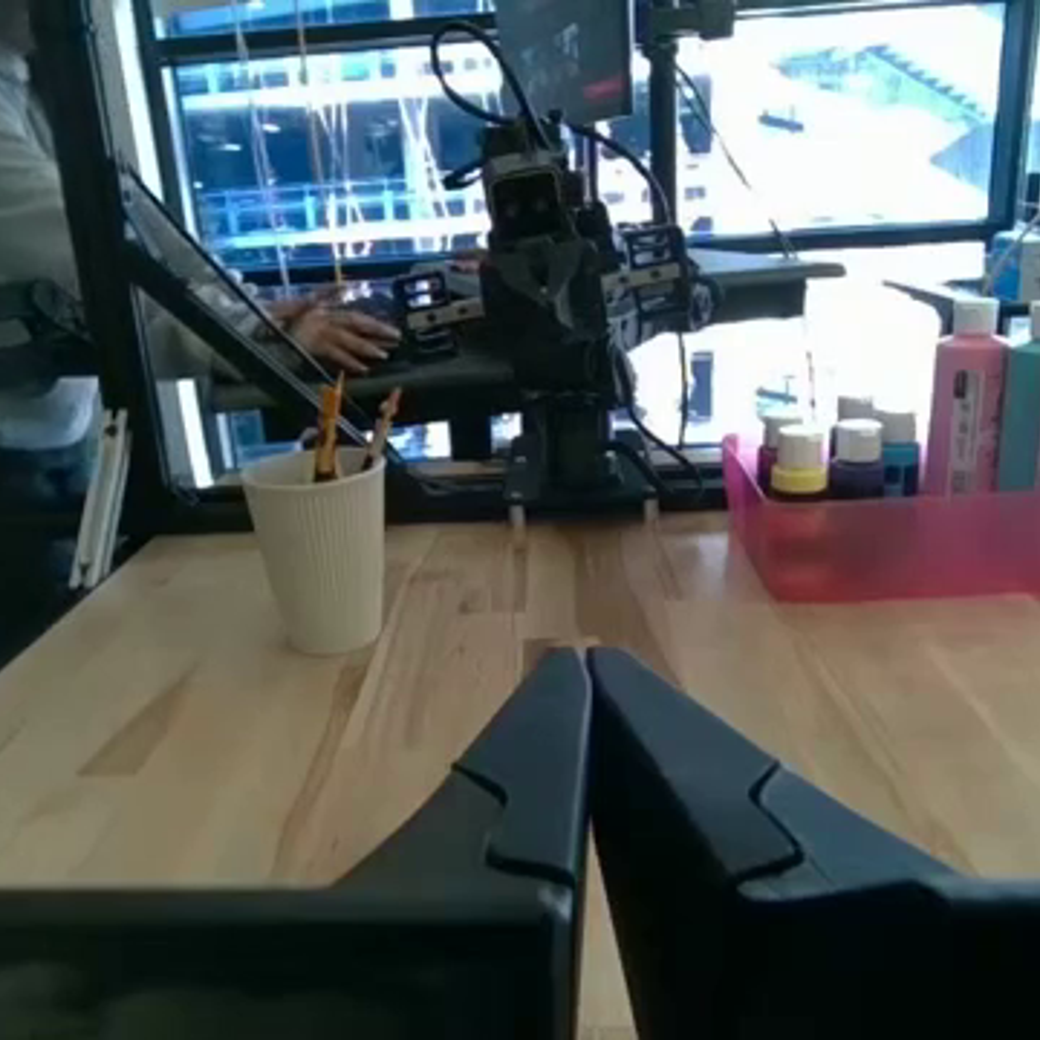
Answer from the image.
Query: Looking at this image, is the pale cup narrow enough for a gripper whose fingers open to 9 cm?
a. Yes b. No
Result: a
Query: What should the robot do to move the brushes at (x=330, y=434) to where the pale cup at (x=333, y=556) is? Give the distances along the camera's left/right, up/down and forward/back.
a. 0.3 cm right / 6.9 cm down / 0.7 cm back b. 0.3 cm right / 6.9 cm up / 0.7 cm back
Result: a
